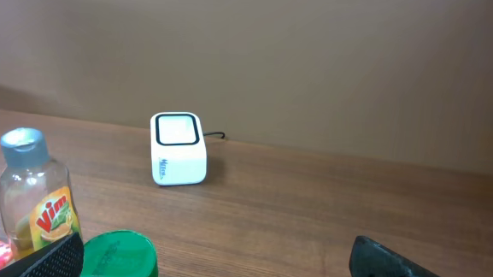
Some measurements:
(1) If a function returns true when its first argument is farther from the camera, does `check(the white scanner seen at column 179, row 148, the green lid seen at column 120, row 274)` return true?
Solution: yes
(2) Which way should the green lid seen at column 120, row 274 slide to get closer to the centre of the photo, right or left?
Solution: right
